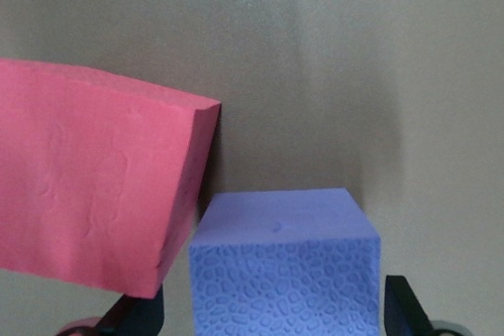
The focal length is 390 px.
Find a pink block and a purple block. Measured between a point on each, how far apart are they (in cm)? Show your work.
Pink block: at (89, 156), depth ~ 11.3 cm
Purple block: at (285, 262), depth ~ 12.4 cm
Offset in the image plane ~ 6.6 cm
Depth offset = 12.4 - 11.3 = 1.1 cm
Straight-line distance = sqrt(offset in the image plane**2 + depth offset**2) = sqrt(6.6**2 + 1.1**2) = 6.7 cm
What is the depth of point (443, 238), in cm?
19.0
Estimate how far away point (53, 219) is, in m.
0.115
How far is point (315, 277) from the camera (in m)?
0.124
